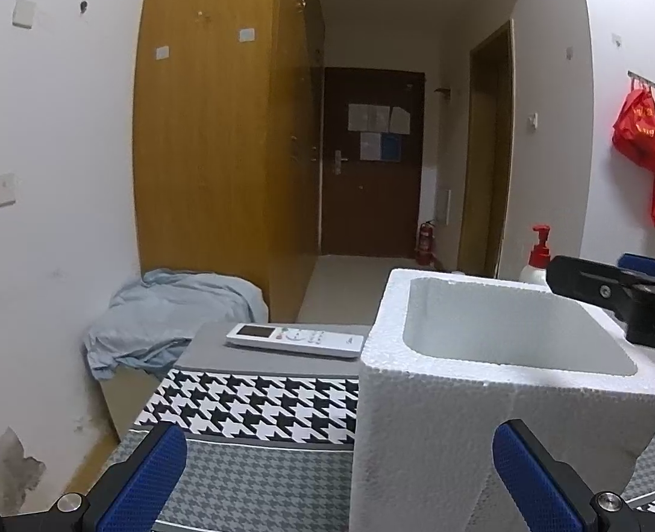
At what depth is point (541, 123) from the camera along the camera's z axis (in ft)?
5.125

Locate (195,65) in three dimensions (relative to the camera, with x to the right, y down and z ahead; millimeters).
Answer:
(-521, -811, 1261)

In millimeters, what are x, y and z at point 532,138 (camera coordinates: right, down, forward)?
(1063, -708, 1663)

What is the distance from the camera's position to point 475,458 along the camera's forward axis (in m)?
0.152

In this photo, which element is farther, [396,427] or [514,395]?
[396,427]

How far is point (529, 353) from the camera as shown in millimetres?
287

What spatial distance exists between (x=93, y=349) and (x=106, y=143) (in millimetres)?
750

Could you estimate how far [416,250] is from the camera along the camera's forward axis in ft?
12.809

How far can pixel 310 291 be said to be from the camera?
295.7cm

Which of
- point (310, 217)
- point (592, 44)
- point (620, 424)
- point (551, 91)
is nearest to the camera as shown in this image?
point (620, 424)

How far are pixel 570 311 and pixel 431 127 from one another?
12.500ft

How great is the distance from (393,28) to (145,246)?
3.455 metres

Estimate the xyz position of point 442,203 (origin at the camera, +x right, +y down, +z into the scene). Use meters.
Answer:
(1.124, -0.637, 3.515)

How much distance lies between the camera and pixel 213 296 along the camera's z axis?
51.47 inches

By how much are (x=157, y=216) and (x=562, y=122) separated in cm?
182.6

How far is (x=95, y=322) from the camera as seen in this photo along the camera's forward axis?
3.755ft

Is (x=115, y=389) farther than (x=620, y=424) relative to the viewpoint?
Yes

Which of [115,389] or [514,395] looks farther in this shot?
[115,389]

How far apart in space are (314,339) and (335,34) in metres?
3.928

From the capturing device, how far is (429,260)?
148.44 inches

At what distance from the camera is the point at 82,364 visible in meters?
1.056

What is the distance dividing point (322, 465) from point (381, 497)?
13.2cm

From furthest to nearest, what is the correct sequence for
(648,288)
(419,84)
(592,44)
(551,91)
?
(419,84) > (551,91) > (592,44) > (648,288)
